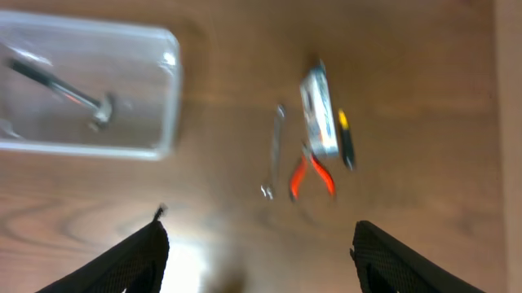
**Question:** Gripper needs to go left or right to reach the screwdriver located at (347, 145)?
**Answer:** To bring the tool in line with the screwdriver located at (347, 145), nudge it right.

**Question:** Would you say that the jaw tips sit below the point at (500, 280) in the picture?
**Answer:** No.

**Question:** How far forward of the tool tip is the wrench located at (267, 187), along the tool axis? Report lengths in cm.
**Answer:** The approach depth from the fingertips to the wrench located at (267, 187) is about 32.7 centimetres.

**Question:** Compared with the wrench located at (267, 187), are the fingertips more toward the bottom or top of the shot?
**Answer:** The fingertips are nearer the bottom of the shot than the wrench located at (267, 187).

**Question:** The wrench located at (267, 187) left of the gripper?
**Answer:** No.

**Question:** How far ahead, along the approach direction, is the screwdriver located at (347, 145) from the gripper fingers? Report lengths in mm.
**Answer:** The gripper's remaining advance to be level with the screwdriver located at (347, 145) is 375 millimetres.

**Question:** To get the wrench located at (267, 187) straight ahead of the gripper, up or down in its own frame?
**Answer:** To aim directly at the wrench located at (267, 187), the end effector must shift, in its own frame, down.

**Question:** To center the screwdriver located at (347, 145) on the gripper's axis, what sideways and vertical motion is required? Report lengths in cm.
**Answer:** The alignment correction needed for the screwdriver located at (347, 145) in the gripper frame is 16.1 centimetres to the right and 13.2 centimetres down.

